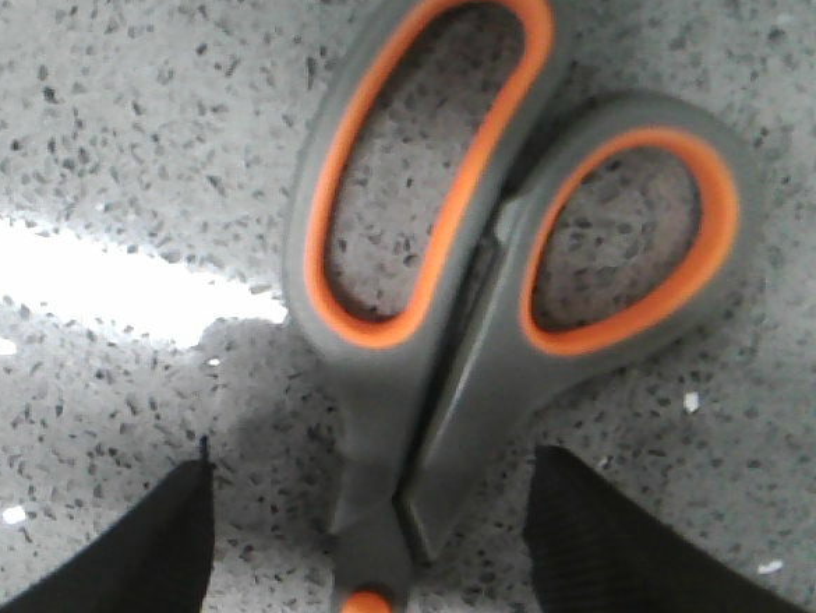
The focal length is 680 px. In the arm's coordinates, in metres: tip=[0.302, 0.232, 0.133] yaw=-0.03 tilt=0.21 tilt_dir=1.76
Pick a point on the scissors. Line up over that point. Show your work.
Scissors: pixel (423, 432)
Where the gripper would land: (380, 484)
Error right in the image ≈ 0.008 m
Error up in the image ≈ 0.009 m
Image right, in the arm's axes = (cos(yaw), sin(yaw)) = (cos(-0.03), sin(-0.03)) = (1.000, -0.030)
Image up, in the arm's axes = (-sin(yaw), cos(yaw)) = (0.030, 1.000)
Move = error right × image right + error up × image up = 0.008 × (1.000, -0.030) + 0.009 × (0.030, 1.000) = (0.008, 0.009) m
New position = tip + move = (0.302, 0.232) + (0.008, 0.009) = (0.310, 0.241) m
Length of the move = √(0.008² + 0.009²) = 0.012 m
Lined up already (within 0.02 m)? 0.012 < 0.02, so yes
